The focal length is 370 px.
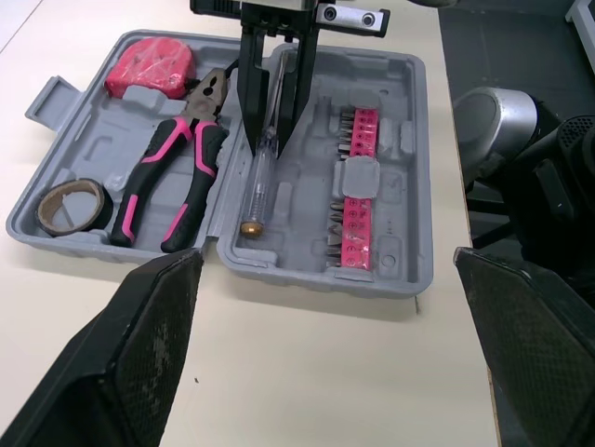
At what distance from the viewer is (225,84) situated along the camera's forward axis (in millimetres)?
276

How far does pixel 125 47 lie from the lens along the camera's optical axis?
29.4 centimetres

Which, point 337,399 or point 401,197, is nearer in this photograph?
point 337,399

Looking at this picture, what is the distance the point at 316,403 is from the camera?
0.184 meters

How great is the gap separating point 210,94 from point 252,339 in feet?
0.587

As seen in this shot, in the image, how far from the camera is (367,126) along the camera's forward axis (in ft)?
0.823

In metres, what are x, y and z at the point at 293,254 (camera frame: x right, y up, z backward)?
(-0.004, -0.018, -0.217)

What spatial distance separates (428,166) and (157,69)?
0.210 meters

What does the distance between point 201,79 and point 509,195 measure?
0.964 ft

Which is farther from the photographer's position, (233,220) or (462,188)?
(462,188)

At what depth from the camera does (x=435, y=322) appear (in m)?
0.203

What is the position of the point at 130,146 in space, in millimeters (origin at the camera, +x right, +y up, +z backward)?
(-115, 52, -246)

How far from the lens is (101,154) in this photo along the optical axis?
0.834 ft

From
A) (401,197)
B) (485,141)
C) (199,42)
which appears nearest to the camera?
(401,197)

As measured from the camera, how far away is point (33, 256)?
221mm

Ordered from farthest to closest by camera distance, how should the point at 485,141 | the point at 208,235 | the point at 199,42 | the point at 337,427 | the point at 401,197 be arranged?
the point at 485,141 > the point at 199,42 > the point at 401,197 > the point at 208,235 > the point at 337,427

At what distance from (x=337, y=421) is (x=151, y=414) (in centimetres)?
13.8

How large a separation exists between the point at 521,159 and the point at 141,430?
36.1 centimetres

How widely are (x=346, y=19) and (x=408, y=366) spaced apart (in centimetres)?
18.6

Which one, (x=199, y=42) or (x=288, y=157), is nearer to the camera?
(x=288, y=157)

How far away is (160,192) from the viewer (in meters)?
0.236

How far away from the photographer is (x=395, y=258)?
217 millimetres

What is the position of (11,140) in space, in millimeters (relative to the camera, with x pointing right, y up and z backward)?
(-216, 63, -270)
